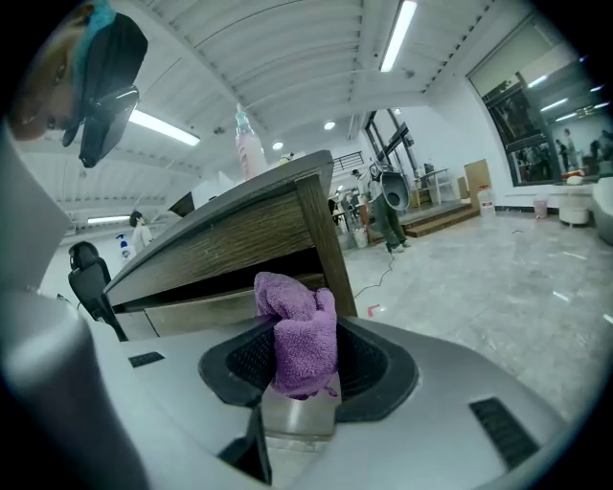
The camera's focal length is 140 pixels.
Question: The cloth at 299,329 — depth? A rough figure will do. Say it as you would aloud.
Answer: Nine centimetres.

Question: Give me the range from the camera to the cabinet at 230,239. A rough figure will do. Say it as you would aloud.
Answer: Thirteen centimetres.

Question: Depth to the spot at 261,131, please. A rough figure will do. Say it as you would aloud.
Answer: Two hundred thirty centimetres.

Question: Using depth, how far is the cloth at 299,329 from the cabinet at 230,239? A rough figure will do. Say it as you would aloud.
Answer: Ten centimetres.

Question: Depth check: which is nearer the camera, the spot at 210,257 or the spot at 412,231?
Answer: The spot at 210,257.

